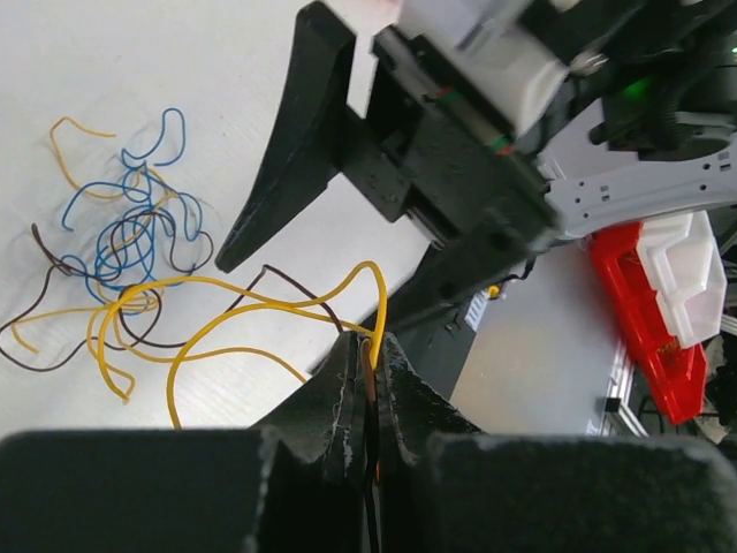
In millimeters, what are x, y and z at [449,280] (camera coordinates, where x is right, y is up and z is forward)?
(31, -1, 189)

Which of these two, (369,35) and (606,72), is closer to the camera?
(606,72)

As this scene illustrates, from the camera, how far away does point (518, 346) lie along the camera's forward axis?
0.744 metres

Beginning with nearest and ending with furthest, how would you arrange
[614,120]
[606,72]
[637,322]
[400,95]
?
[400,95]
[606,72]
[614,120]
[637,322]

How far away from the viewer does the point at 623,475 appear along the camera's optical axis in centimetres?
3.0

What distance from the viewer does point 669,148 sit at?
224 mm

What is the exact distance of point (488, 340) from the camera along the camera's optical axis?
0.696 metres

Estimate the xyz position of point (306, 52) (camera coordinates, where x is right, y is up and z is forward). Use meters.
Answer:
(-0.022, 0.079, 0.174)

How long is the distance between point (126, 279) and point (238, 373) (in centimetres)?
12.3

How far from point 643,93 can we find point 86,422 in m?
0.402

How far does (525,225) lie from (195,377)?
335 mm

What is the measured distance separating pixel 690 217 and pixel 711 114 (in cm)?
77.4

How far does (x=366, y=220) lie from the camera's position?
0.569m

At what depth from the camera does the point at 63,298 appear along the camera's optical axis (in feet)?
1.178

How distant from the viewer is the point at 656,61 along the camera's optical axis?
21.4cm

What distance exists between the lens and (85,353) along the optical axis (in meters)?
0.364

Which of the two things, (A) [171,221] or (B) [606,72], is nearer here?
(B) [606,72]
